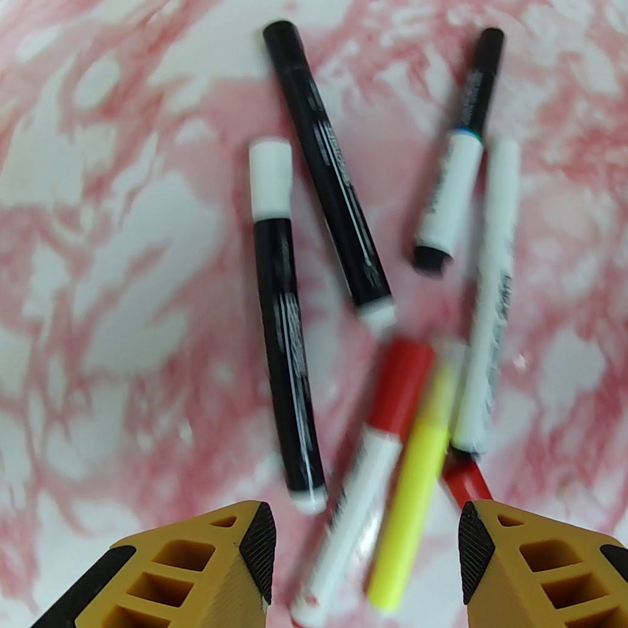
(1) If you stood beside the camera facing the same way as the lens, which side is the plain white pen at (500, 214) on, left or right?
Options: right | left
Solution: right
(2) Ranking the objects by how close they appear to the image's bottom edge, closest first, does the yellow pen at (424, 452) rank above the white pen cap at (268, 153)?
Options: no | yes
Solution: yes
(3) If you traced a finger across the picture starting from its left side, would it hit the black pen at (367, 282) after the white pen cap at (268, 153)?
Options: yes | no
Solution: yes
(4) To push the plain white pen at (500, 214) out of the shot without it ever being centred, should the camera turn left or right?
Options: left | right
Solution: left
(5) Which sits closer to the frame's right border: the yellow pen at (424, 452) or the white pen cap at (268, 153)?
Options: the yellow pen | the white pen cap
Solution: the yellow pen
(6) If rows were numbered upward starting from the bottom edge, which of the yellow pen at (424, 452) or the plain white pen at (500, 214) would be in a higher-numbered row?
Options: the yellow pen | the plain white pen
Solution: the plain white pen
